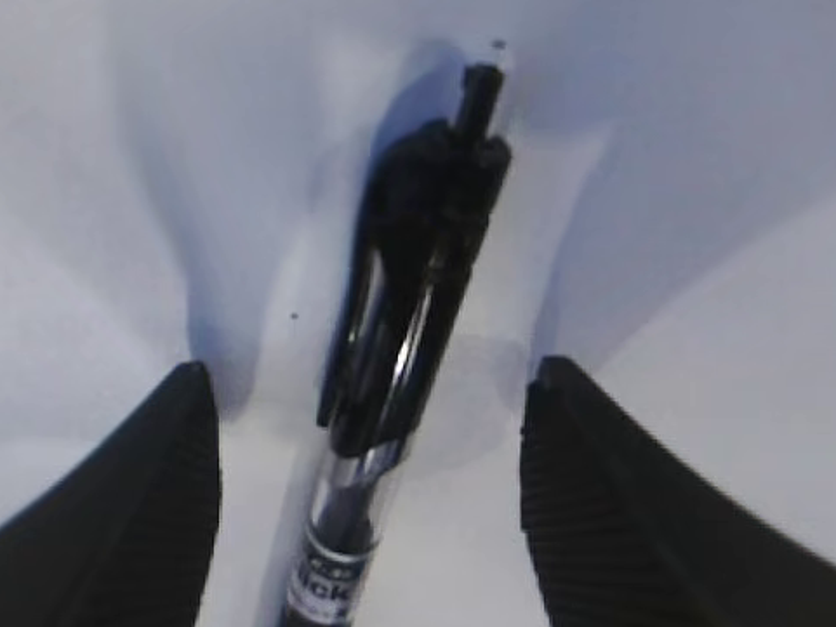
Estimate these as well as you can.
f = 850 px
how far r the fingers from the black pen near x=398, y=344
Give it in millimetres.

13

